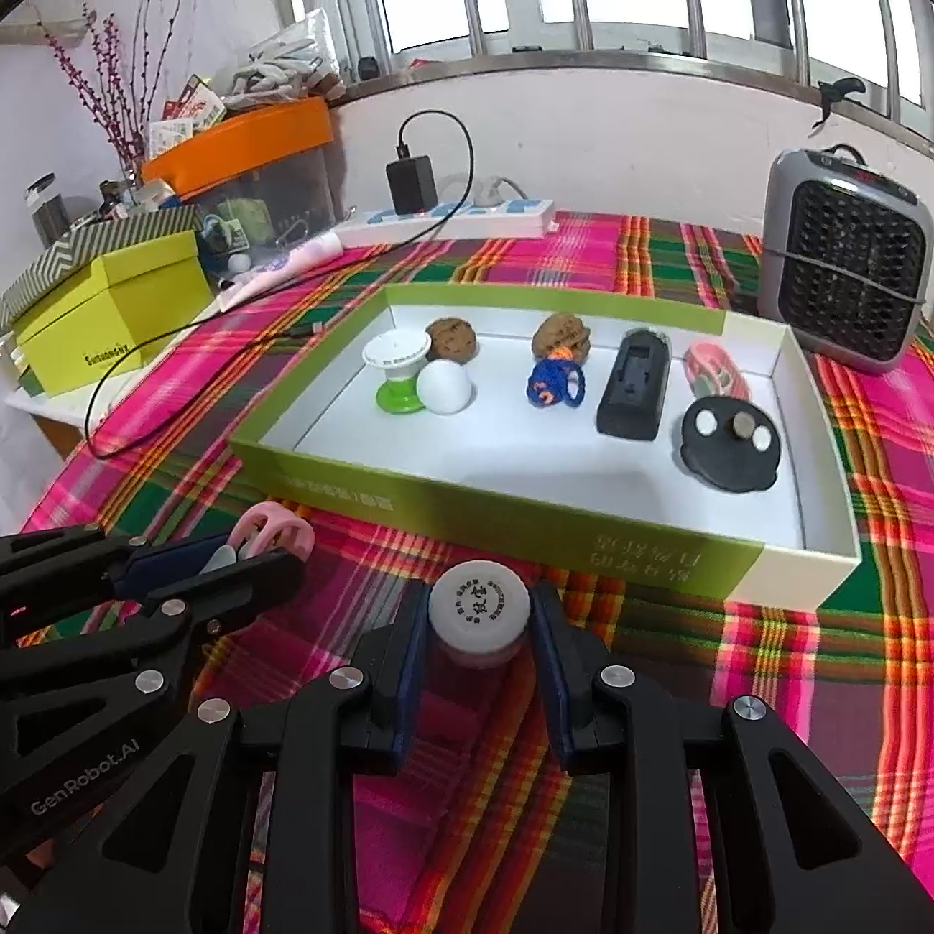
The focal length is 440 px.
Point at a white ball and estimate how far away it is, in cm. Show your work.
Position in the image: (445, 386)
Edge pixels: (432, 361), (456, 413)
Apparent span = √((456 − 432)² + (413 − 361)²) = 57 px
True span ≈ 2.7 cm
Distance from the camera = focal length × true span / apparent span = 440 × 2.7 / 57 = 20.8 cm
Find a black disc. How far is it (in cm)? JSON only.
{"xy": [731, 442], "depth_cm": 15.3}
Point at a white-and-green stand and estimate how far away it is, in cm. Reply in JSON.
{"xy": [396, 372], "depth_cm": 20.1}
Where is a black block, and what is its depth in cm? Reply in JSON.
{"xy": [637, 392], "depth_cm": 17.7}
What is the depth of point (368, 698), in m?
0.07
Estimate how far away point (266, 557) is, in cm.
12.0
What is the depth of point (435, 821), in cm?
9.8
